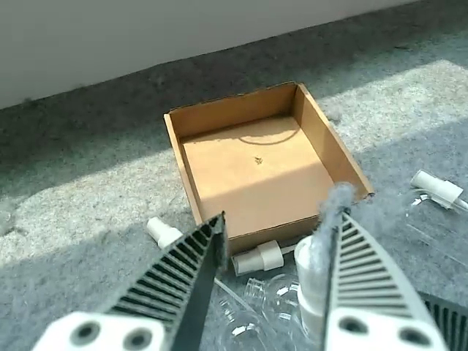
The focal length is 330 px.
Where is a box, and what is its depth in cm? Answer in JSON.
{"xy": [256, 168], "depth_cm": 33.9}
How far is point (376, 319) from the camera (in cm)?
7.4
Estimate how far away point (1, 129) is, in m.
0.376
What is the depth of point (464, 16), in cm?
48.4
